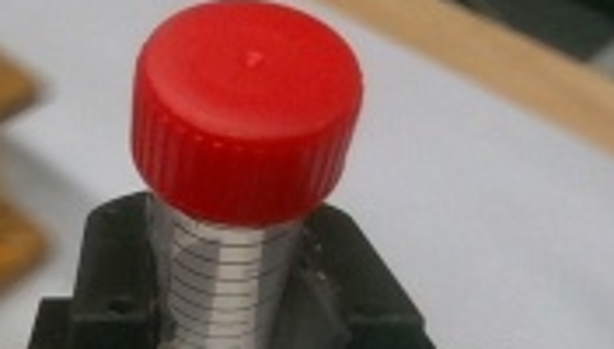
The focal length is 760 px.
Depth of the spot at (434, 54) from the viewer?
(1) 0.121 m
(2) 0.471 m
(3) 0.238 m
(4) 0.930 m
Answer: 2
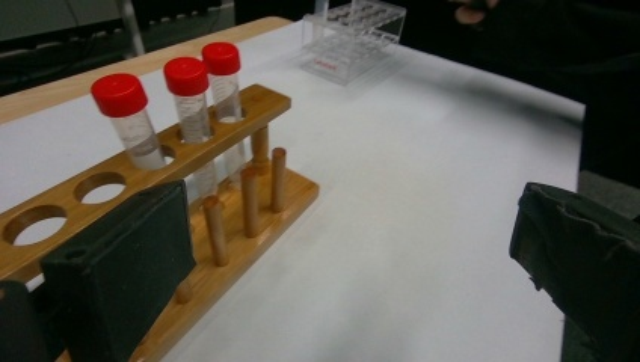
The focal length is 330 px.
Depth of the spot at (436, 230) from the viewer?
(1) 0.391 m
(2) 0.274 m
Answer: 2
